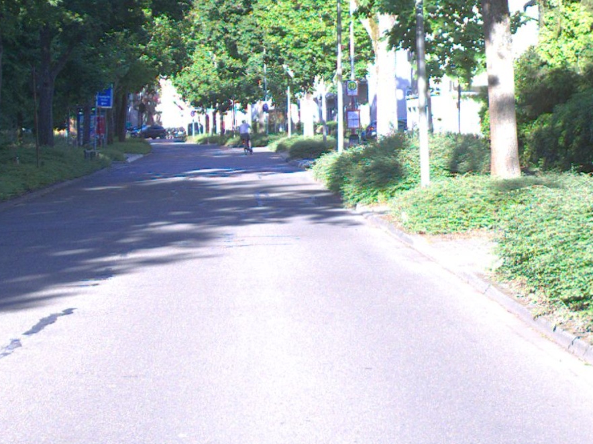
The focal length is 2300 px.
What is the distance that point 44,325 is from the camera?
17292mm

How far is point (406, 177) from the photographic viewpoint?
41.4 meters

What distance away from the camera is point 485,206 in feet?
97.2

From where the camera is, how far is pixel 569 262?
17.3 m

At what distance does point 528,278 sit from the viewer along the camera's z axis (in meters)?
20.4

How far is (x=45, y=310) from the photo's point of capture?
741 inches

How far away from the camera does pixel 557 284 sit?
1901 centimetres

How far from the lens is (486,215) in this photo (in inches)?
1156
